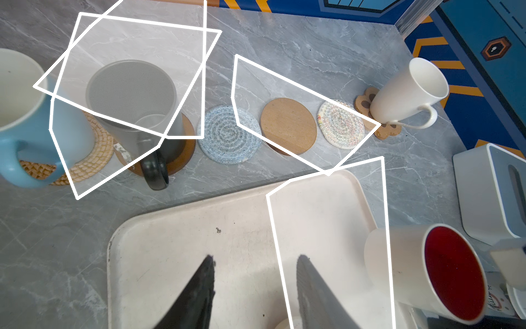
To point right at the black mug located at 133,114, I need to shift 166 mm to the left and 28 mm up.
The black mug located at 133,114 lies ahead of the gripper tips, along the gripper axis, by 195 mm.
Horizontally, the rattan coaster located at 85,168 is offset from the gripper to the left.
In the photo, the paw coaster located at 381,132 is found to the right of the gripper.
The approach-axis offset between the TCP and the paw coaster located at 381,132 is 312 mm.
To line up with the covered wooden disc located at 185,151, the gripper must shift left.
